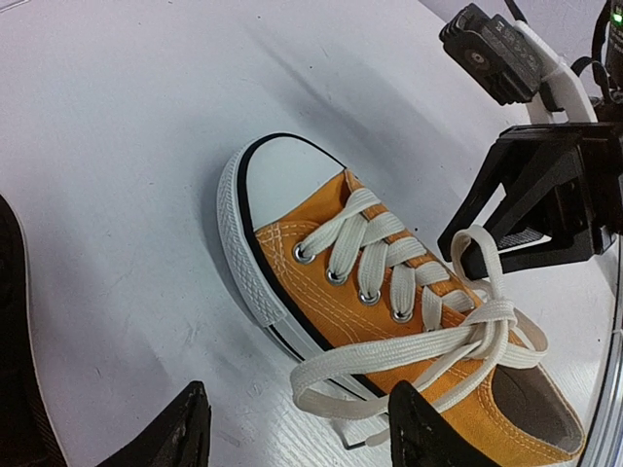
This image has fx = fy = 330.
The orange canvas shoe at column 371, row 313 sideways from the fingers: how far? 3.0 centimeters to the right.
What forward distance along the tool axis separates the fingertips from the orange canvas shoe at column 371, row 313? 4.9 centimeters.
